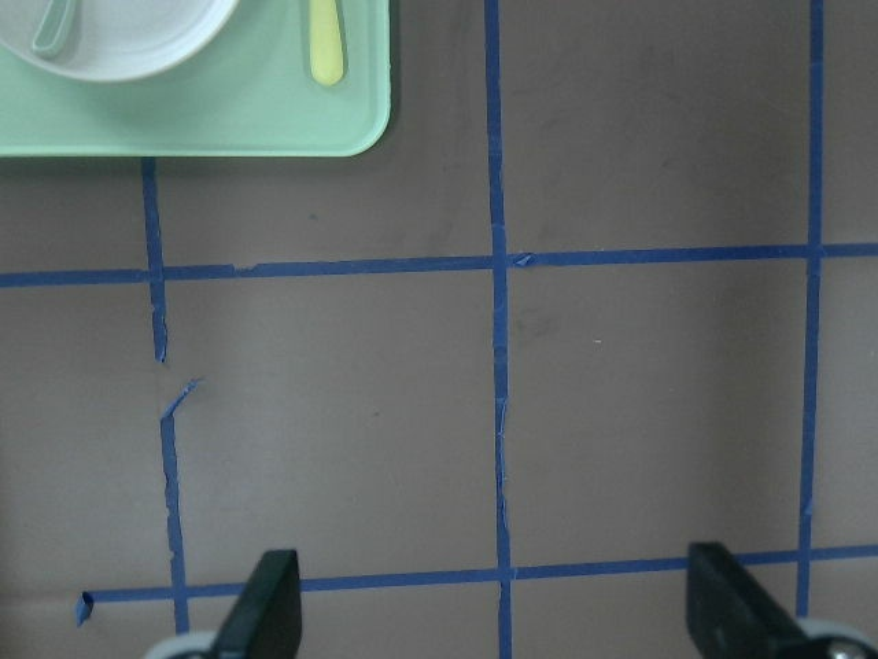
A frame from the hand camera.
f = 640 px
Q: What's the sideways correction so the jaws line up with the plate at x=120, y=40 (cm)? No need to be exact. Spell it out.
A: twenty-three centimetres to the left
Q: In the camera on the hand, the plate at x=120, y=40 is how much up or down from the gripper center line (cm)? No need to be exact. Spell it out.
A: twenty-three centimetres up
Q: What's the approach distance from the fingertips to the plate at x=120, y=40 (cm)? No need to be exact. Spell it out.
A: twenty-nine centimetres
